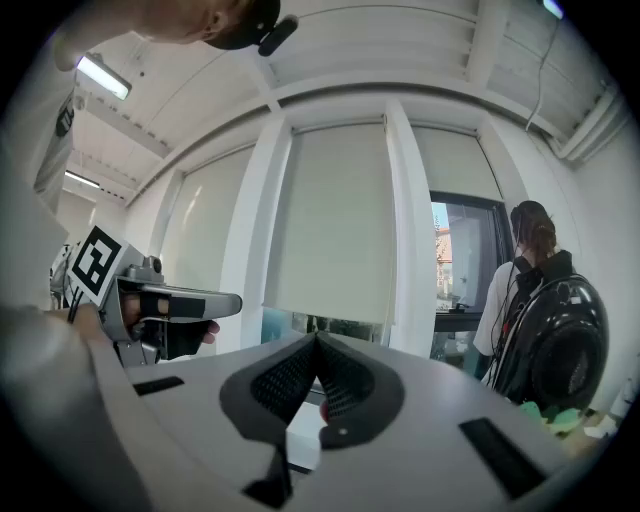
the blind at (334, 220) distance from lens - 85.0 centimetres
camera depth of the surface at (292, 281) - 84.9 centimetres
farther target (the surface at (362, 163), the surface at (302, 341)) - the surface at (362, 163)
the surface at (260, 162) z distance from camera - 90.1 centimetres
